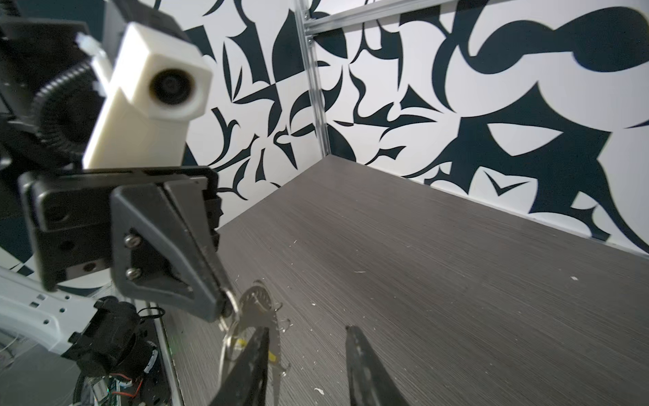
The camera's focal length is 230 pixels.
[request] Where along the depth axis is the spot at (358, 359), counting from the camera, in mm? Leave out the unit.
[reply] 73
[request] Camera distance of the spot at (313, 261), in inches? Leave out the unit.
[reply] 21.1
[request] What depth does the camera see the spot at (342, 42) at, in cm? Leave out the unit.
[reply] 69.1
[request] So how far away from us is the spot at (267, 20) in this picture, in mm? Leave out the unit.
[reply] 669
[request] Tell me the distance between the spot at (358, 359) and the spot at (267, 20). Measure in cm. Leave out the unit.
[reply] 83.0
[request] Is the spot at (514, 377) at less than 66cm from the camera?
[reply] yes
